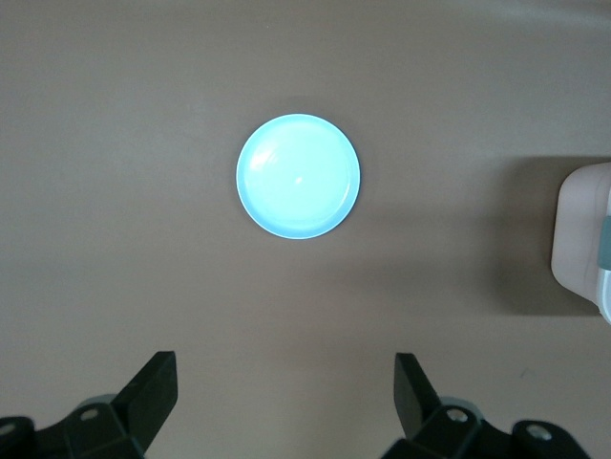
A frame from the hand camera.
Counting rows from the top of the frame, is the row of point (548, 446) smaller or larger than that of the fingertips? The row number is larger for point (548, 446).
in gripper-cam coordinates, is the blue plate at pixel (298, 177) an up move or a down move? Go up.
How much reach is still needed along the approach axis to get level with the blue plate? 0.413 metres ahead.
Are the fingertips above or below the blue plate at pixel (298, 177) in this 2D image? In the 2D image, the fingertips are below the blue plate at pixel (298, 177).
